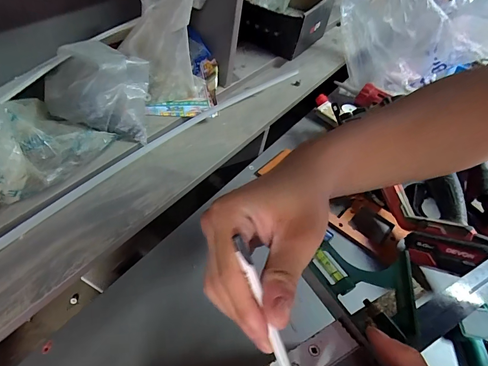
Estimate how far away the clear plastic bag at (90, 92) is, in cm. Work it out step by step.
Endpoints: (45, 77), (145, 108)
Physical size ~ 16.7 cm
Apparent size = sqrt((145 - 45)**2 + (108 - 77)**2) = 105 px
Focal length ~ 310 px
Distance from the camera = focal length * physical size / apparent size = 310 * 16.7 / 105 = 49.3 cm
